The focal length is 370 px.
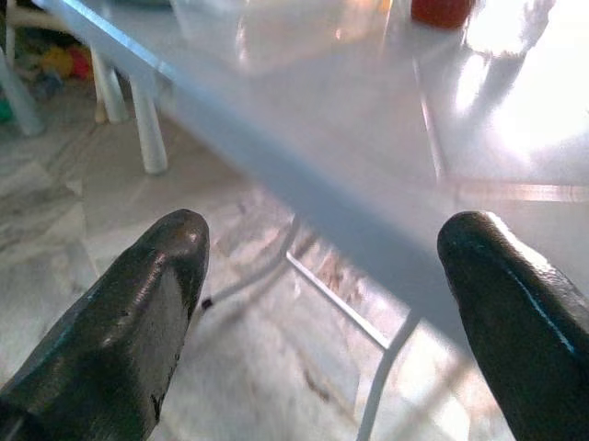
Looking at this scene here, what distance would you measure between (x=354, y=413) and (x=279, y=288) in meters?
0.351

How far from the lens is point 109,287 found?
0.065 meters

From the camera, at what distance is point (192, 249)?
8.5cm

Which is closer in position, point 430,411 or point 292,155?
point 292,155

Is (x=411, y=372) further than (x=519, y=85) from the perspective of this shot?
Yes

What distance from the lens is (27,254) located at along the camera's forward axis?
106.1 centimetres

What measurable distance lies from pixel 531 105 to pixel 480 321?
212 millimetres

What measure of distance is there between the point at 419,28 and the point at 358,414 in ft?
2.467

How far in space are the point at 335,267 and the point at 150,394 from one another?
101.2 centimetres

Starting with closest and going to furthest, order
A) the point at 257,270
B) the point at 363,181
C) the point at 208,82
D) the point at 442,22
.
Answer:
the point at 363,181 → the point at 208,82 → the point at 442,22 → the point at 257,270

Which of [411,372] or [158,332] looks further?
[411,372]

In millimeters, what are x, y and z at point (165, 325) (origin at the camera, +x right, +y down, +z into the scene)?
(-25, 21, 73)

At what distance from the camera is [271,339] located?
2.979 ft

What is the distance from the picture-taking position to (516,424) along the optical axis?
72 millimetres

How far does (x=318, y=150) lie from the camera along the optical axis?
19.5cm

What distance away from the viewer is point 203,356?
876 millimetres

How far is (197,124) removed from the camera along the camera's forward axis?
246mm

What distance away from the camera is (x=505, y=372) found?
0.074 m

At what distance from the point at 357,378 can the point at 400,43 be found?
74.7 centimetres

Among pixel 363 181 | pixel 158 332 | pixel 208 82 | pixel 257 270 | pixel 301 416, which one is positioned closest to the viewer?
pixel 158 332

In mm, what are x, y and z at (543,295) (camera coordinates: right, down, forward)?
(43, 14, 65)

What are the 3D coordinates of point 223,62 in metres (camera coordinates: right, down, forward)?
(-0.050, -0.110, 0.268)

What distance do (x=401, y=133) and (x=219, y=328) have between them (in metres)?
0.820
